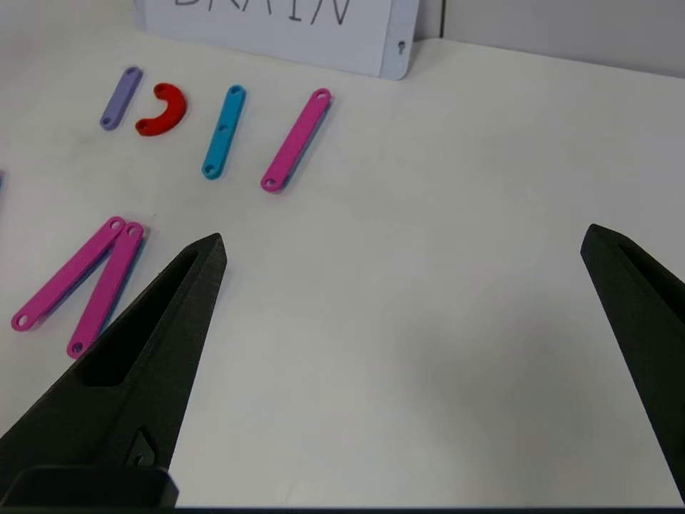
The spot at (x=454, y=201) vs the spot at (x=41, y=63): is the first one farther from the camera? no
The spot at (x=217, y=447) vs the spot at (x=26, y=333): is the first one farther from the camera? no
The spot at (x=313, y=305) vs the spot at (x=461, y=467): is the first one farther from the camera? yes
